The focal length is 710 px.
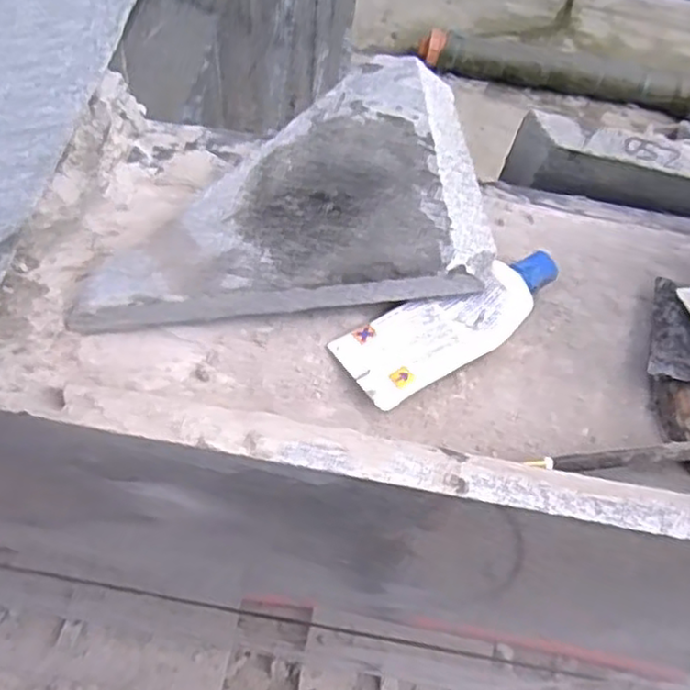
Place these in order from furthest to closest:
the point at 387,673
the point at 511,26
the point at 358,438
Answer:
the point at 511,26 → the point at 387,673 → the point at 358,438

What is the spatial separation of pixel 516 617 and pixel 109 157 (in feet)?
4.290

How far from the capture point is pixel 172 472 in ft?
4.172

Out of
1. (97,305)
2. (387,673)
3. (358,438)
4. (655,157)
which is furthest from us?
(387,673)

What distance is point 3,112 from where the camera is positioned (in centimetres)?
31.8

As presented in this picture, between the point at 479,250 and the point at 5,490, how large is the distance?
1161 millimetres

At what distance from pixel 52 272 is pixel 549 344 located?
0.757ft

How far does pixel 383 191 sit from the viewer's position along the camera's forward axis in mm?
339

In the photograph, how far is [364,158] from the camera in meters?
0.352

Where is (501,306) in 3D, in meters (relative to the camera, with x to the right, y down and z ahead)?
(0.071, -0.018, 0.326)

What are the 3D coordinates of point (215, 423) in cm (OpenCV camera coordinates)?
(-4.8, 2.9, 26.6)

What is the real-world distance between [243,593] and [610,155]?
113.0 centimetres

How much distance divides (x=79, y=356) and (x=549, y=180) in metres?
0.254

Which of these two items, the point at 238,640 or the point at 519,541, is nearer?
the point at 238,640

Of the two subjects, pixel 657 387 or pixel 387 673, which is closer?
pixel 657 387

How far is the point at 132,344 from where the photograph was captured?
0.329m

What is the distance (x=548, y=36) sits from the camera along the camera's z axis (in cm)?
199.0

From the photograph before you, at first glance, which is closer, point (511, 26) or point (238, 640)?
point (238, 640)

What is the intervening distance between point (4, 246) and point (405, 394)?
176 mm

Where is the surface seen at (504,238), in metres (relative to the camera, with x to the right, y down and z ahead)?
(0.082, -0.055, 0.368)

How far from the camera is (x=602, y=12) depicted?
6.933 ft

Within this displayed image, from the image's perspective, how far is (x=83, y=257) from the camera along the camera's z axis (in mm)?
336

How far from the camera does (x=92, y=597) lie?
1.229 meters
